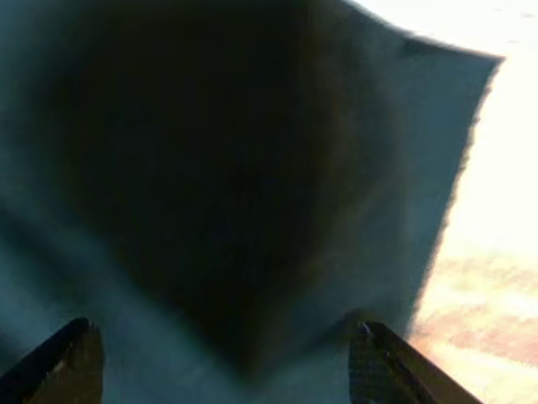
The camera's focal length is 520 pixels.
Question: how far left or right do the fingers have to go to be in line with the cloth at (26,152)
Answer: Left: 0.063 m

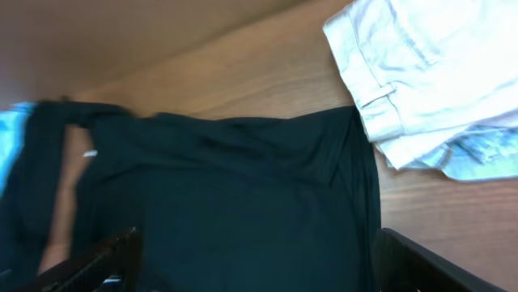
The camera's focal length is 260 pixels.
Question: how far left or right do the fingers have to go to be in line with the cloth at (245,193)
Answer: Left: 0.021 m

